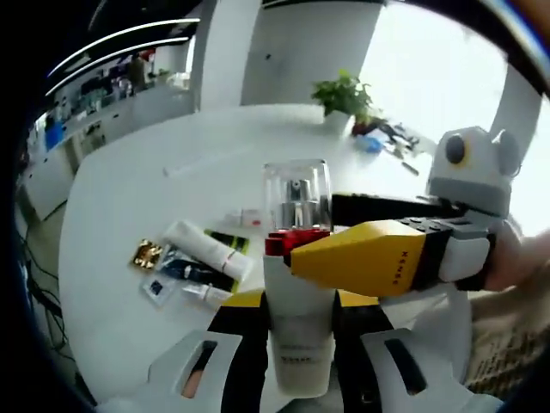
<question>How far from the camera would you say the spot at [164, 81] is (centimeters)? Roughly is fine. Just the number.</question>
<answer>235</answer>
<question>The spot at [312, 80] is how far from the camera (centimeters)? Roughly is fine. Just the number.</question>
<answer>210</answer>
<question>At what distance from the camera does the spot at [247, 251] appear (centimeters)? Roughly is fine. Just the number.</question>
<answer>32</answer>
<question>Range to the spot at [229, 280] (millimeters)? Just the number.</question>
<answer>274</answer>
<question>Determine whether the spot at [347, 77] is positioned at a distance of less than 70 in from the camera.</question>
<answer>Yes</answer>
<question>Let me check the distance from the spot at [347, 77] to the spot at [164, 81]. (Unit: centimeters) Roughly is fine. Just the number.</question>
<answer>392</answer>
